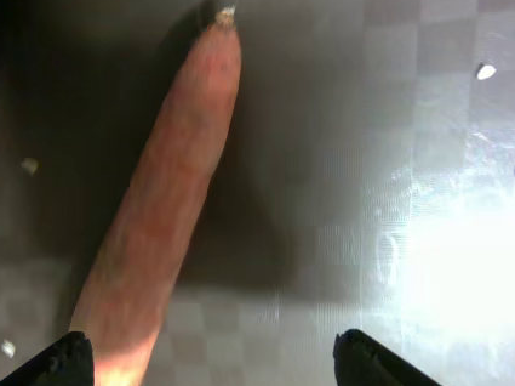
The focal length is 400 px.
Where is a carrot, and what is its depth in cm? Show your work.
Pixel: (132, 276)
Opposite edges: (122, 205), (193, 230)
Size in the image = sqrt((193 - 122)^2 + (230 - 205)^2) = 75 px
Physical size: about 2.2 cm
Depth = focal length * physical size / size in the image = 400 * 2.2 / 75 = 11.7 cm
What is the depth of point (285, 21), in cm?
10.0
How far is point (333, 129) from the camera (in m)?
0.11
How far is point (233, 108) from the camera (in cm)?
10.9
